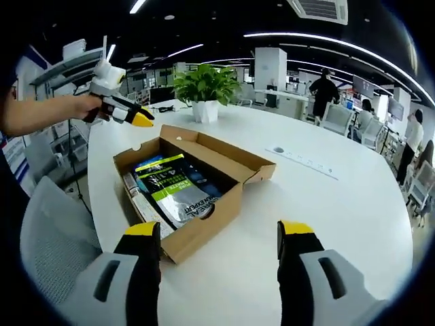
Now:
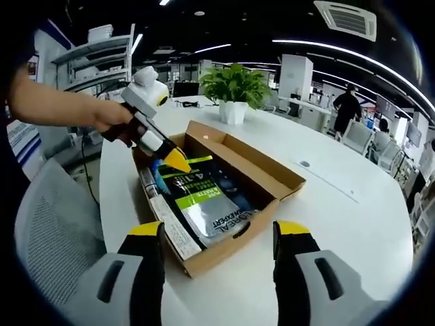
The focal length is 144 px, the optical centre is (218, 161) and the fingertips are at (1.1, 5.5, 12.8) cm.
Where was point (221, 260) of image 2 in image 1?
[200, 244]
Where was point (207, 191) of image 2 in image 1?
[178, 184]
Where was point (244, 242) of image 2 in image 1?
[220, 227]
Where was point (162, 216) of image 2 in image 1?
[143, 210]
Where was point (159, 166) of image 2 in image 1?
[137, 169]
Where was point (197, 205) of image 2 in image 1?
[170, 196]
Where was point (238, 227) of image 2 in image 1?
[206, 210]
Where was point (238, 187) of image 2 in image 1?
[208, 177]
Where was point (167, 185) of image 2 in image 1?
[144, 183]
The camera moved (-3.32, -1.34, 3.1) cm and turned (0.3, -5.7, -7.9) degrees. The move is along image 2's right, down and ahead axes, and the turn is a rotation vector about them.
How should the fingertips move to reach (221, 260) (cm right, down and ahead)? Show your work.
Same point in image 1: (200, 244)
Lens distortion: too large to triangulate
Depth by eye: about 17.6 cm
Right of the camera: about 0.4 cm
Down from the camera: about 14.8 cm
Offset = (right, down, depth) - fingertips = (0.4, 14.8, 17.6) - (1.1, 5.5, 12.8) = (-0.7, 9.3, 4.8) cm
Is that point where the fingertips would close? no
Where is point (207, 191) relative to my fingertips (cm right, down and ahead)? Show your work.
Same point in image 1: (178, 184)
Lens distortion: too large to triangulate
Depth by eye: about 21.8 cm
Right of the camera: about -1.7 cm
Down from the camera: about 4.8 cm
Offset = (right, down, depth) - fingertips = (-1.7, 4.8, 21.8) - (1.1, 5.5, 12.8) = (-2.8, -0.7, 9.0) cm
Is that point where the fingertips would close? no
